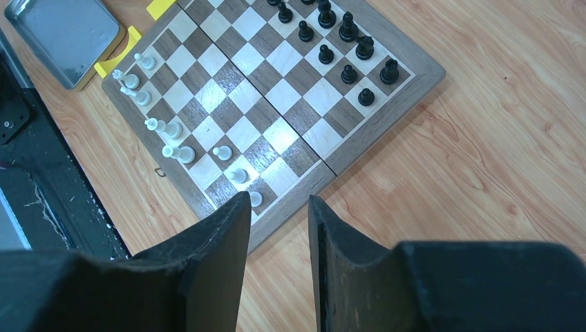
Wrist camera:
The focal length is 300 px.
For this image, determine the depth of the surface at (x=23, y=119). A rough figure will do. Use a full sentence. Answer: From where the picture was taken, the surface at (x=23, y=119) is about 0.43 metres away.
Between the surface at (x=83, y=19) and the surface at (x=23, y=119), what's the distance? A rough figure will do. Use a full sentence. Answer: Measured point to point, the surface at (x=83, y=19) and the surface at (x=23, y=119) are 0.17 metres apart.
Does the surface at (x=146, y=222) or the surface at (x=288, y=156) sit farther from the camera? Use a full sentence. Answer: When the surface at (x=146, y=222) and the surface at (x=288, y=156) are compared by camera distance, the farther is the surface at (x=146, y=222).
In terms of distance to the camera, which is greater: the surface at (x=91, y=63) or the surface at (x=398, y=205)? Use a full sentence. Answer: Of the surface at (x=91, y=63) and the surface at (x=398, y=205), the one farther from the camera is the surface at (x=91, y=63).
What depth does the camera see the surface at (x=83, y=19) at? A rough figure will do. Use a full sentence. Answer: The estimated depth of the surface at (x=83, y=19) from the camera is 0.42 metres.
